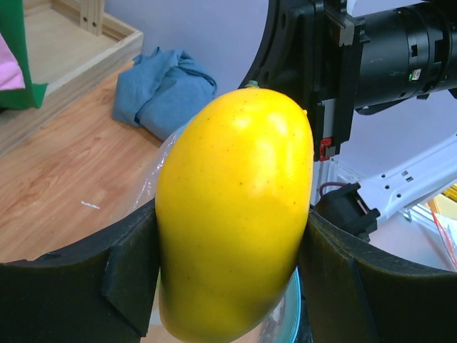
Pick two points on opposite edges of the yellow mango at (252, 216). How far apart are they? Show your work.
True size: about 6.2 cm
Endpoints: (156, 212), (306, 219)
Size in pixels = sqrt((306 - 156)^2 + (219 - 212)^2) = 150 px
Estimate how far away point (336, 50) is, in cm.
14.2
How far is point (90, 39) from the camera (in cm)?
63.8
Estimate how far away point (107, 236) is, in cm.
9.3
